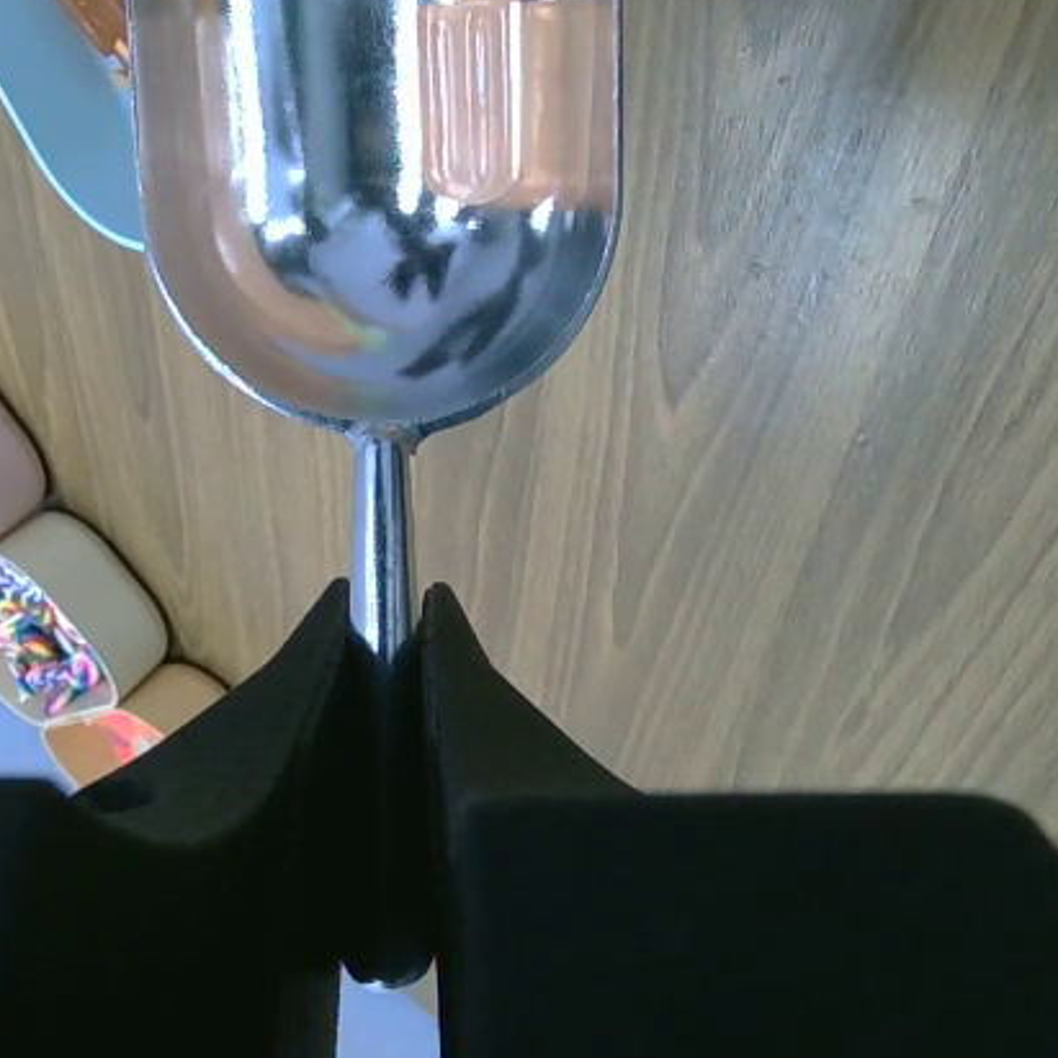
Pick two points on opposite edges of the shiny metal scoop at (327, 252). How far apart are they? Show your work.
Actual size ≈ 5.6 cm
Endpoints: (150, 252), (611, 252)
Size in the image = 611 - 150 = 461 px
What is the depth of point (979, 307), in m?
0.205
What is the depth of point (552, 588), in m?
0.332
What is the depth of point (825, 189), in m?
0.209
